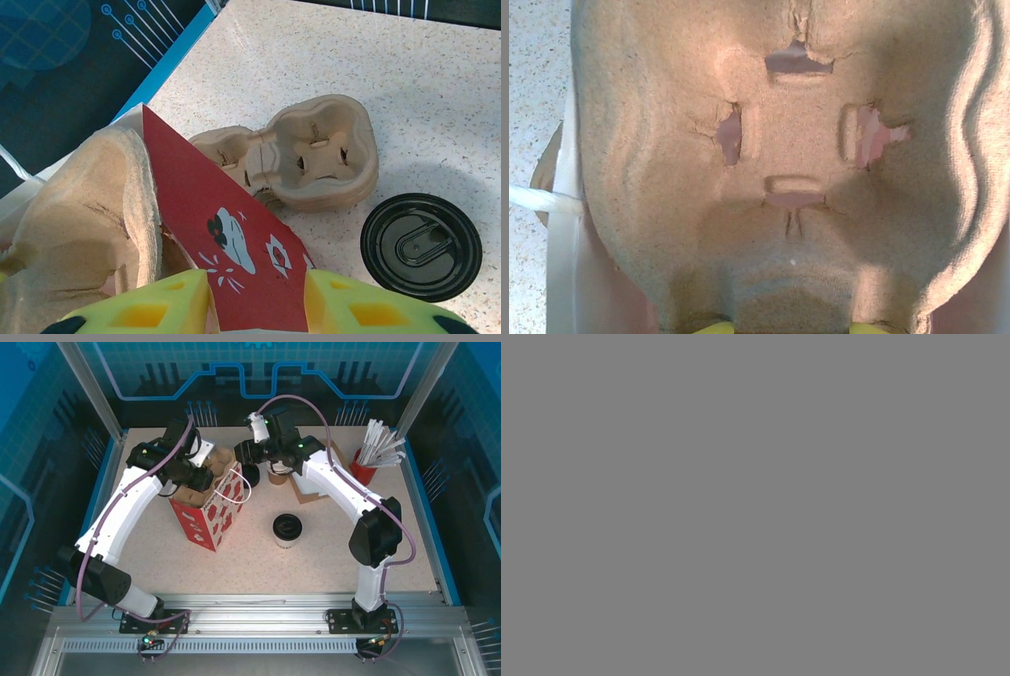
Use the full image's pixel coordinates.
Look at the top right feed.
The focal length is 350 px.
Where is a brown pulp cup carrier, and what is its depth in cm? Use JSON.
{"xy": [796, 134], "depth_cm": 11.8}
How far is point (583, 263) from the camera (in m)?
0.086
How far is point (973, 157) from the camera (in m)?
0.083
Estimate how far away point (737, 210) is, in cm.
11.5
